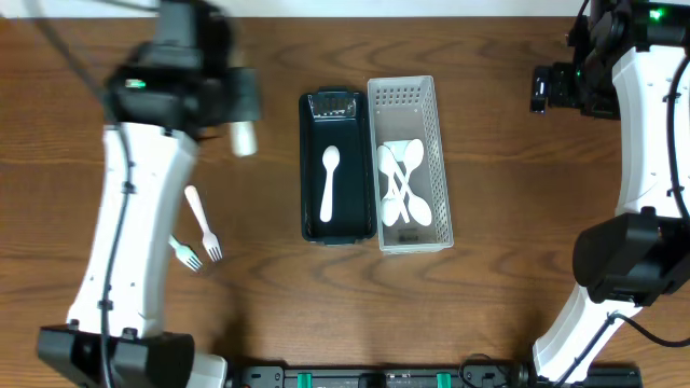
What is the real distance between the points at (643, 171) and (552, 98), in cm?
24.2
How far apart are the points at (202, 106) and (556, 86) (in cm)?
49.2
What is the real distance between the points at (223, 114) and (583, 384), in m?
0.596
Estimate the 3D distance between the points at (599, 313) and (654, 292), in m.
0.063
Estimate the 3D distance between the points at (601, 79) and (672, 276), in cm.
25.3
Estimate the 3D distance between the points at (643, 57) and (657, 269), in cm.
21.6
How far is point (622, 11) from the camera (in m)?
0.527
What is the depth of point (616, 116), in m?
0.692
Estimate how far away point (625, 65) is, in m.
0.514
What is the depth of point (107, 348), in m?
0.444
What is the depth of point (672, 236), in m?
0.513
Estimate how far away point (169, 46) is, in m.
0.485
